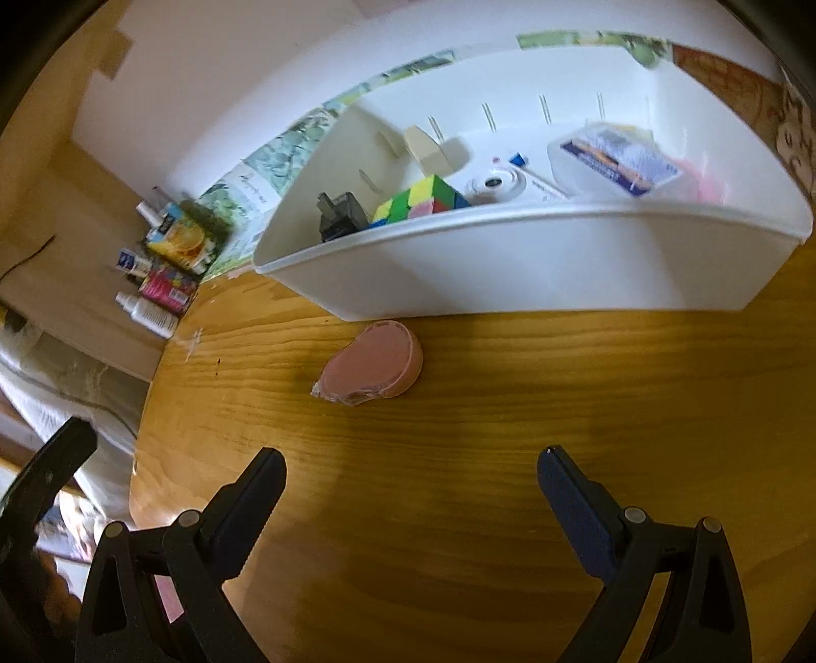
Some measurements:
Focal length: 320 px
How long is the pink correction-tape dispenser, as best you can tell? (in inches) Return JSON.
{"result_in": 2.6}

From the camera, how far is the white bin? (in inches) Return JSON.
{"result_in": 5.2}

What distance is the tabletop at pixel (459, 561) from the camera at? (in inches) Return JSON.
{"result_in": 5.4}

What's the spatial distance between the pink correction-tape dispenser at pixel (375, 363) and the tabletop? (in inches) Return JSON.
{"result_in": 4.9}

